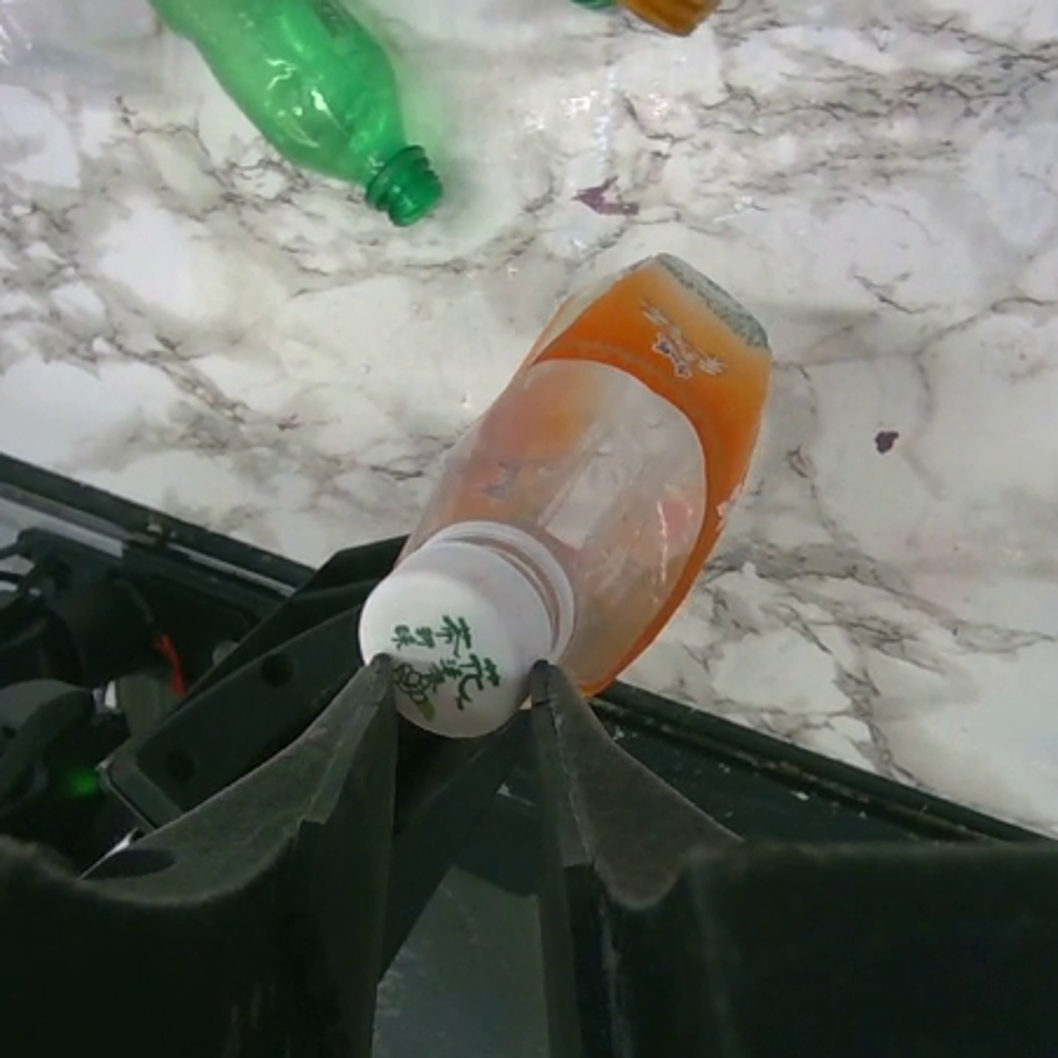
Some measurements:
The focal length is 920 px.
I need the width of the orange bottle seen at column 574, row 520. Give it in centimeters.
5.7 cm.

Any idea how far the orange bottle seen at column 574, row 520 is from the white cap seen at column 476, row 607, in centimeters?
3.9 cm.

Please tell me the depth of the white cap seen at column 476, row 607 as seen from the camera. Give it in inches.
5.7 in.

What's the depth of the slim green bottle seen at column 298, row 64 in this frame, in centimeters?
35.8 cm.

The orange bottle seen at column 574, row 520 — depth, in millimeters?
175 mm.

